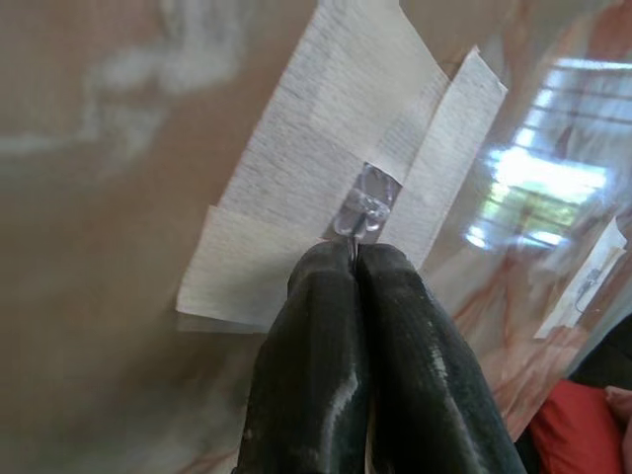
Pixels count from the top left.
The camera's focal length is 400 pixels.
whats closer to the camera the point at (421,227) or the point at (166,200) The point at (166,200)
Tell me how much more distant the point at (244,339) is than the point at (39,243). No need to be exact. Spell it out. Four centimetres
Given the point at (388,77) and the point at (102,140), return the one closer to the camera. The point at (102,140)
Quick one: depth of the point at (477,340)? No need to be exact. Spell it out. Twenty-three centimetres
